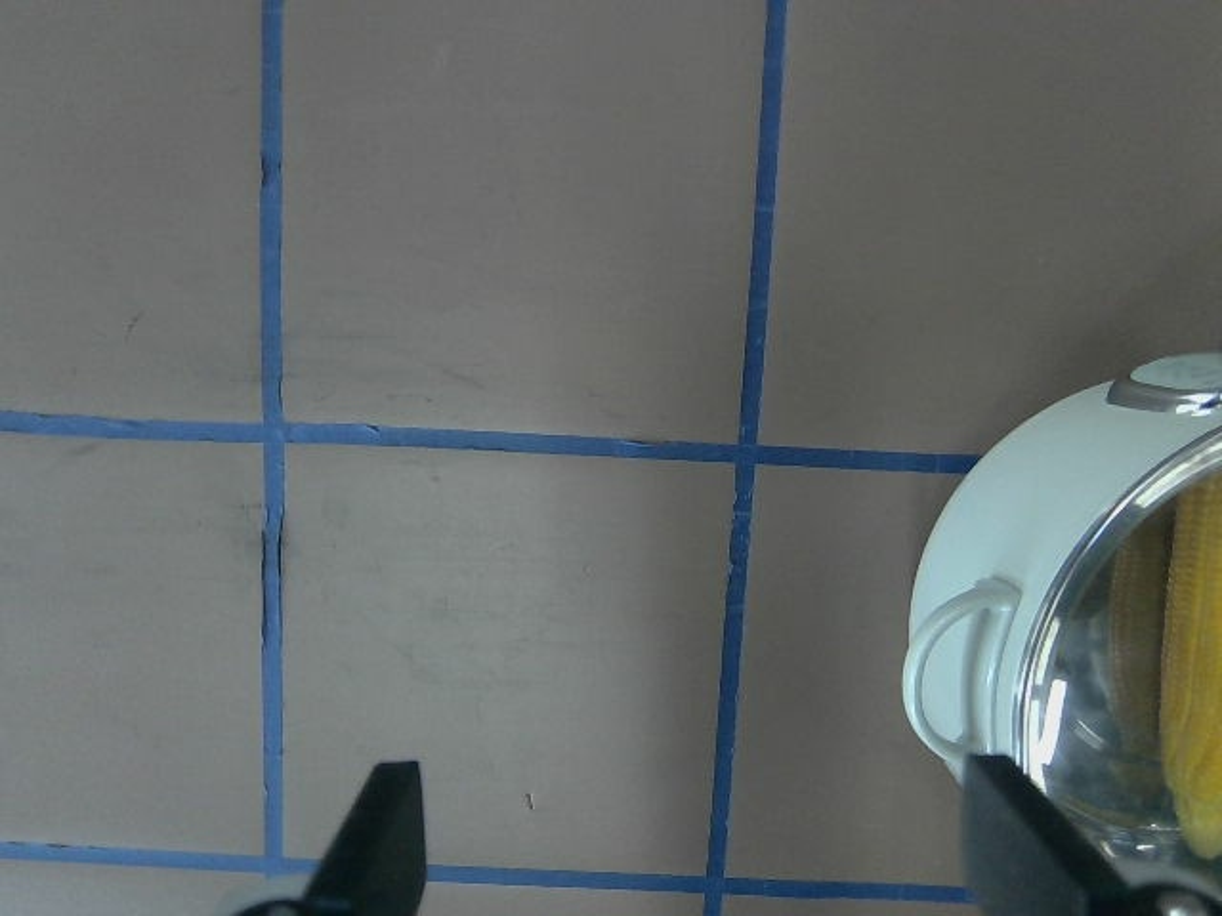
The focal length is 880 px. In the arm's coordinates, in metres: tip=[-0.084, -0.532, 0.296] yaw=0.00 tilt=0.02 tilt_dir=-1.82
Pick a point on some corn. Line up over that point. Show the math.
Corn: at (1190, 716)
Going straight down, the gripper lands at: (643, 502)
Error right in the image ≈ 0.245 m
Error up in the image ≈ -0.088 m
Image right, in the arm's axes = (cos(yaw), sin(yaw)) = (cos(0.00), sin(0.00)) = (1.000, 0.000)
Image up, in the arm's axes = (-sin(yaw), cos(yaw)) = (0.000, 1.000)
Move = error right × image right + error up × image up = 0.245 × (1.000, 0.000) + (-0.088) × (0.000, 1.000) = (0.245, -0.088) m
Target = tip + move = (-0.084, -0.532) + (0.245, -0.088) = (0.161, -0.620) m
Length of the move = √(0.245² + (-0.088)²) = 0.260 m
Lined up to begin with (within 0.02 m)? 0.260 ≥ 0.02, so no
